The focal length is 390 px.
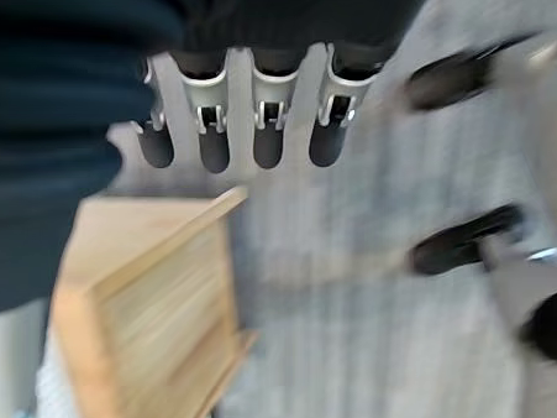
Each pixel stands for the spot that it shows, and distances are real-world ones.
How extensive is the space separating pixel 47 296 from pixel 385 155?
60.2cm

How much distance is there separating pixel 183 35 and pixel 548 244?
2.205 feet

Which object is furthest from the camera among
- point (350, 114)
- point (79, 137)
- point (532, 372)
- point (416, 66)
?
point (416, 66)

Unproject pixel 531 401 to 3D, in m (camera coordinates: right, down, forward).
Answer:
(0.205, 0.158, 0.343)

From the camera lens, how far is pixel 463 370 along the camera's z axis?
2.387 feet

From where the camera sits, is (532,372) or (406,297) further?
(406,297)

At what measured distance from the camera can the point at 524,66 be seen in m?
0.391

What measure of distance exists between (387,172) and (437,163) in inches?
2.73

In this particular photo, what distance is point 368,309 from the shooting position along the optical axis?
0.726m

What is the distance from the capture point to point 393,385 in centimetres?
76.9

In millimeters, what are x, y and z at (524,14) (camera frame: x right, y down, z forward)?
(300, -240, 539)

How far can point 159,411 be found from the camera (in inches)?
19.71

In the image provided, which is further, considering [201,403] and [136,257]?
[201,403]

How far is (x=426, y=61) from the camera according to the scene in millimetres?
578

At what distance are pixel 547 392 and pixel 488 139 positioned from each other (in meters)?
0.361

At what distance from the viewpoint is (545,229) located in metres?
0.604

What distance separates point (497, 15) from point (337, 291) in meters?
0.462

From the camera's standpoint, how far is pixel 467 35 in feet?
1.831

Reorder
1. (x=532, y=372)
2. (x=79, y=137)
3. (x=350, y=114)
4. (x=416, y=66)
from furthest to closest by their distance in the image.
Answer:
(x=416, y=66)
(x=532, y=372)
(x=350, y=114)
(x=79, y=137)

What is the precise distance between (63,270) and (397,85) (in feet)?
1.679

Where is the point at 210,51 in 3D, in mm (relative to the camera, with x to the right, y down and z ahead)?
(-17, -39, 97)

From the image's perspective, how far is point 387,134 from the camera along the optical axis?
62.1 centimetres
